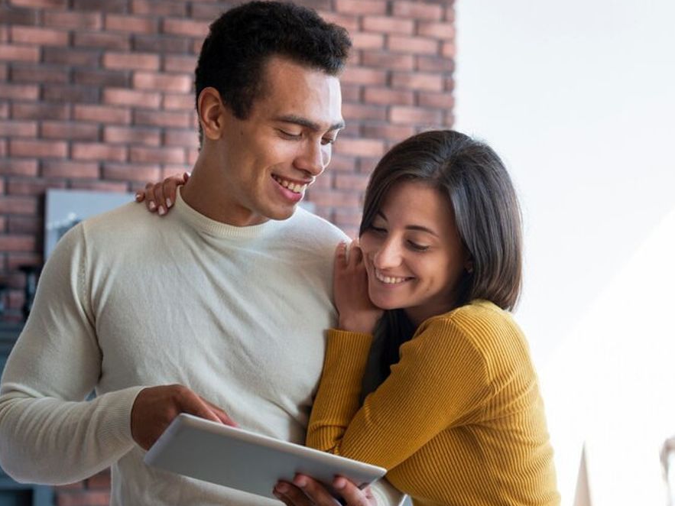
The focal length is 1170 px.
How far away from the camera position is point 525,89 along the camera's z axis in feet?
17.8

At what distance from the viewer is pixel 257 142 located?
1872 millimetres

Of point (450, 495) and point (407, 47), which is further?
point (407, 47)

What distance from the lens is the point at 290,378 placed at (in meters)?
1.88

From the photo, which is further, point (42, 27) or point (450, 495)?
point (42, 27)

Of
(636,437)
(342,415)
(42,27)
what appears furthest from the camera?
(636,437)

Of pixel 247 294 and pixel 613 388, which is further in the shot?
pixel 613 388

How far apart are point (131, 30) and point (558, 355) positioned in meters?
2.41

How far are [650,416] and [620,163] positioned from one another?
47.4 inches

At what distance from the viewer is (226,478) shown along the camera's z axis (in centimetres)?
167

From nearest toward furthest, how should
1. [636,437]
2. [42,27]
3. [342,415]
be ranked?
[342,415]
[42,27]
[636,437]

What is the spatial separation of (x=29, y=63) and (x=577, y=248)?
2610 millimetres

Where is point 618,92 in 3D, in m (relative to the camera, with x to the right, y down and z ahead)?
(1.33, -0.76, 5.58)

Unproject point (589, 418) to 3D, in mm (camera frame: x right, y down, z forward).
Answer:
(1169, 767, 5459)

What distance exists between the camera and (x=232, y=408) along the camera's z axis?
1842 mm

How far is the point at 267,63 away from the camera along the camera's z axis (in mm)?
1888

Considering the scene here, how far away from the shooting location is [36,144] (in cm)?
469

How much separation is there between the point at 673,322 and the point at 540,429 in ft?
12.9

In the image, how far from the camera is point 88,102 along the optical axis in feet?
15.6

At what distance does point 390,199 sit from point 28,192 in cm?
306

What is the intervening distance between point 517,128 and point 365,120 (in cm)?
80

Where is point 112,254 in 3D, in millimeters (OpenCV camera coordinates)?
(-362, 2, 1876)

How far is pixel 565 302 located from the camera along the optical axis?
5.46m
